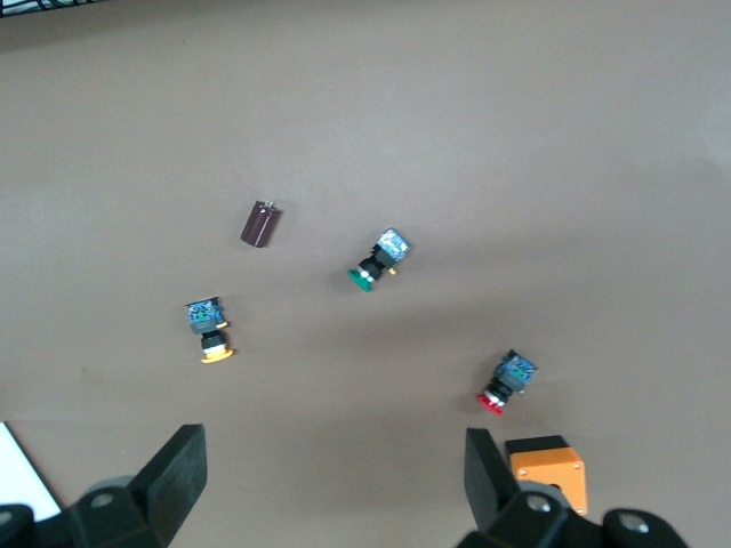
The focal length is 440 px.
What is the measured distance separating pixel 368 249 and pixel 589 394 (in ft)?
1.127

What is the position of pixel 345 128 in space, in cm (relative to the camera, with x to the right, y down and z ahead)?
(-2.8, -17.8, 53.2)

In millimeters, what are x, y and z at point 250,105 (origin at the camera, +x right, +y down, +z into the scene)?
(-143, -206, 533)

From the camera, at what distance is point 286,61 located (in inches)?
20.60

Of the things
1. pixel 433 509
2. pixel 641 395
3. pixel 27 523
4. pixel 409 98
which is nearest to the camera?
pixel 27 523

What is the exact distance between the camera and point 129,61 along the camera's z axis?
1.745 ft

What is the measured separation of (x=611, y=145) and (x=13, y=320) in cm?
80.1

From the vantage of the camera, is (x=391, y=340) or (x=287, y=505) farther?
(x=287, y=505)

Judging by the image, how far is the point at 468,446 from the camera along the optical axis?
5.47 inches

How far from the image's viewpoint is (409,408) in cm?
58.4

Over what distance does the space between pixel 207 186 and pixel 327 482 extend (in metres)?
0.426

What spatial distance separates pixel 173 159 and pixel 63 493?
50.4cm

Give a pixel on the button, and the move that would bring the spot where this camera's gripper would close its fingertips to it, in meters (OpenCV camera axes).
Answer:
(211, 331), offset (-0.188, 0.011, 0.397)

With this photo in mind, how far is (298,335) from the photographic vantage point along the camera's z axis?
0.575m

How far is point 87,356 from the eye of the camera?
594 mm

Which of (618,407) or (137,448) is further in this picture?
(137,448)

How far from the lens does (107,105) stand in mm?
541

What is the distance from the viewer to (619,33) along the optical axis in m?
0.502
